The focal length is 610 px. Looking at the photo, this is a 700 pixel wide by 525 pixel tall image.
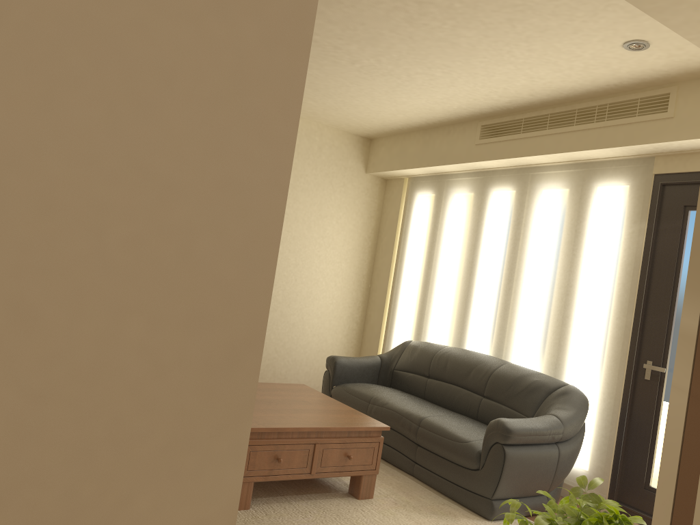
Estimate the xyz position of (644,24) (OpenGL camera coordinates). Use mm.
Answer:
(1600, 1288, -3288)

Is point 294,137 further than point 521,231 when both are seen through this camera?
No

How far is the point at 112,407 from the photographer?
52 centimetres

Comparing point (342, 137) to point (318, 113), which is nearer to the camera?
point (318, 113)

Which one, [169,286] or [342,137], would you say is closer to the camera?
[169,286]

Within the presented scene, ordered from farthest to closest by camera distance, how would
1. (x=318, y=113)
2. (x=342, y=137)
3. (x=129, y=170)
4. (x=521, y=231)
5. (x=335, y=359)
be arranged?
(x=342, y=137)
(x=318, y=113)
(x=335, y=359)
(x=521, y=231)
(x=129, y=170)

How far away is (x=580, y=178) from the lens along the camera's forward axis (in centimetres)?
486

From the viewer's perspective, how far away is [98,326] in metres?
0.51

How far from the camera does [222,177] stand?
1.84 ft

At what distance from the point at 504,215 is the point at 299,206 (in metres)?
2.22

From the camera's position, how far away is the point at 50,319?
19.3 inches

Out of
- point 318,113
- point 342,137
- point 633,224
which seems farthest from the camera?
point 342,137

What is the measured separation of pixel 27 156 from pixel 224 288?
0.20 metres

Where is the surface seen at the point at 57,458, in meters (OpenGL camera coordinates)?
(-0.24, -0.16, -0.50)

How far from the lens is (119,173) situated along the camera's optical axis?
1.68 feet

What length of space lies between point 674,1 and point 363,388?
3.84 meters

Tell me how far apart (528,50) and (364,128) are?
287cm

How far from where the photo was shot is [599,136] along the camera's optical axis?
14.6 feet

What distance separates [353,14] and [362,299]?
12.8 ft

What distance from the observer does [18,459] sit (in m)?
0.49

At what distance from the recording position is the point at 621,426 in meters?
4.30

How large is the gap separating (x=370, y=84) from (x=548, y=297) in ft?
7.48

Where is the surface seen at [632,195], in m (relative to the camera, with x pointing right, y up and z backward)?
(2.08, 0.49, -4.46)
